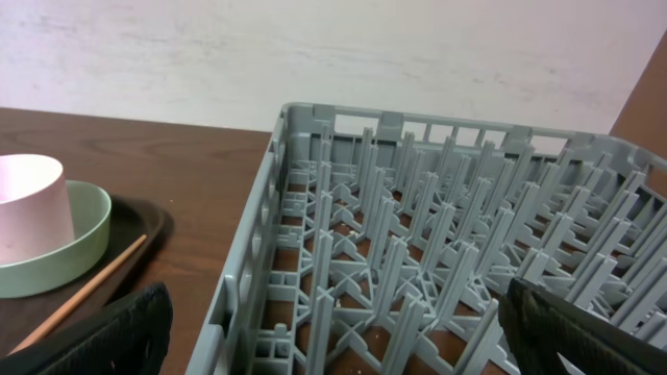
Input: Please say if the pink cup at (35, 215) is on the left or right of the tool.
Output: Left.
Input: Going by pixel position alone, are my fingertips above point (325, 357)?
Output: Yes.
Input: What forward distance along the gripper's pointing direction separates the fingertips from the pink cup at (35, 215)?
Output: About 14.3 cm.
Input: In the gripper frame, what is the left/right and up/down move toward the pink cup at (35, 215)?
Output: Left by 21.8 cm, down by 5.1 cm.
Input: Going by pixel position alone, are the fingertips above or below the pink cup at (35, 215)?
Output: Below.
